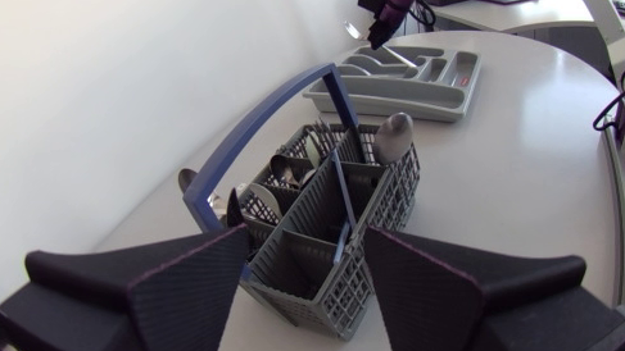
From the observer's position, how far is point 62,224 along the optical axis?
1.620ft

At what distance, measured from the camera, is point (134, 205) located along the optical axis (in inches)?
25.28

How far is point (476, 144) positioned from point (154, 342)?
1.580 feet

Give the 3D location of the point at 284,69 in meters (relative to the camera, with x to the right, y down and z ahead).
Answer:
(-0.094, -0.356, 0.931)

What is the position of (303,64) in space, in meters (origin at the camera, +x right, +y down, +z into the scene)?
(-0.031, -0.398, 0.993)

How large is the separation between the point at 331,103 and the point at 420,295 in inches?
23.11

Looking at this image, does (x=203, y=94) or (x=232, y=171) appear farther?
(x=203, y=94)

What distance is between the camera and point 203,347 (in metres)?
0.067

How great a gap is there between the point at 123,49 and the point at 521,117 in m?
0.859

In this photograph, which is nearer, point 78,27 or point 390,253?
point 390,253

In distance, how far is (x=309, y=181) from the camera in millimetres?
297

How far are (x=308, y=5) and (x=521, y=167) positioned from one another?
0.924 m

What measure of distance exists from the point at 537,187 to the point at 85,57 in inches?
34.84

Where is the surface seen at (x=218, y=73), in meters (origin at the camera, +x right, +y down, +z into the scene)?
(-0.265, -0.286, 0.756)

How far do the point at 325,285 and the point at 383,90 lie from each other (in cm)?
49.5

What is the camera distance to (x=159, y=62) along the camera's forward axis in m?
0.620

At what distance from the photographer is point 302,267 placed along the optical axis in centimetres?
28.9

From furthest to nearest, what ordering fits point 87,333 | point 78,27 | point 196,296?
1. point 78,27
2. point 196,296
3. point 87,333

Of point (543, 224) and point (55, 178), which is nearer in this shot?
point (543, 224)

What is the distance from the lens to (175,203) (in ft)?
1.931

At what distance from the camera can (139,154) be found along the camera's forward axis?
633 millimetres

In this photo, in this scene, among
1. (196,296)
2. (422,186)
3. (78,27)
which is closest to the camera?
(196,296)

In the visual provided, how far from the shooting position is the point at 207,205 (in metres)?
0.190
